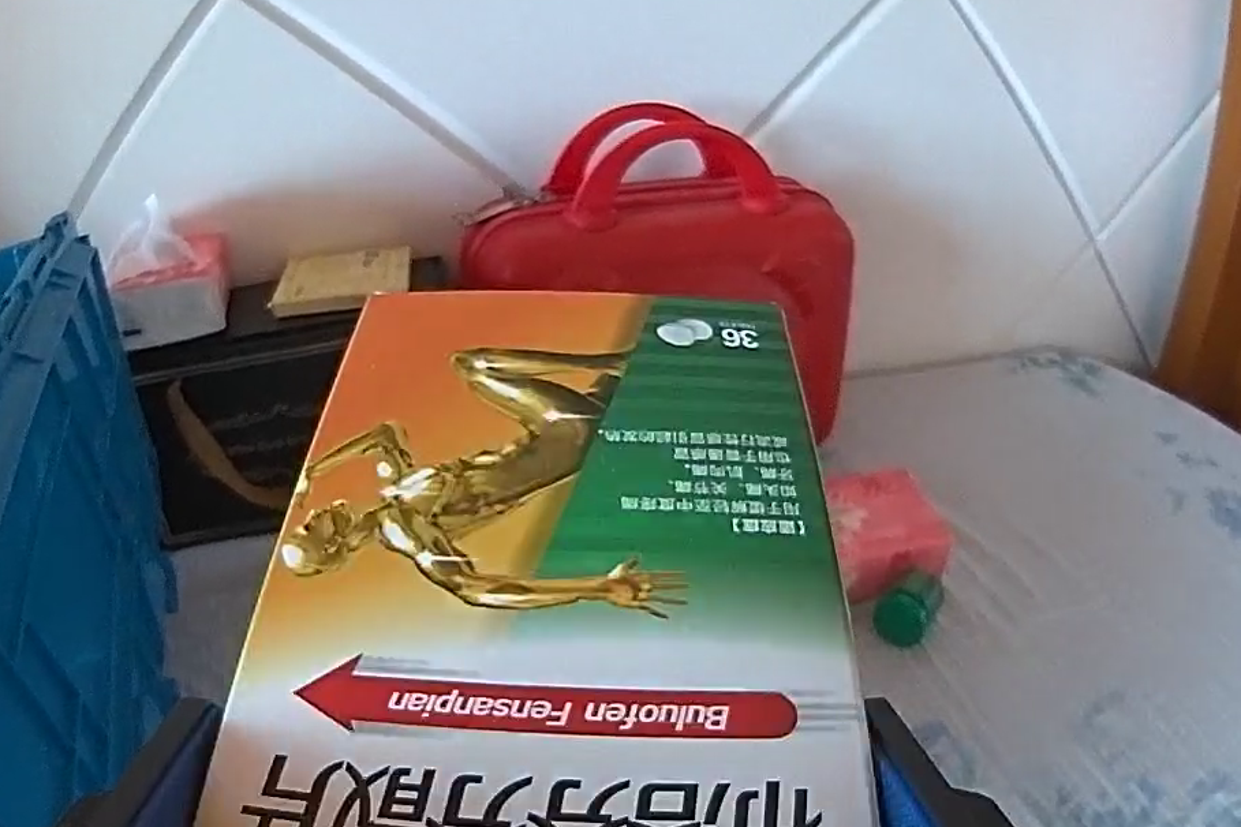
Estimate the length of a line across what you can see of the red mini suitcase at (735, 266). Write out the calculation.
Physical size ≈ 25.5 cm
Edge pixels: (545, 185), (848, 315)
Size in pixels = sqrt((848 - 545)^2 + (315 - 185)^2) = 330 px
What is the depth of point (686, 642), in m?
0.11
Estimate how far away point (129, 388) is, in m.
0.52
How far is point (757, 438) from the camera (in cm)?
13.5
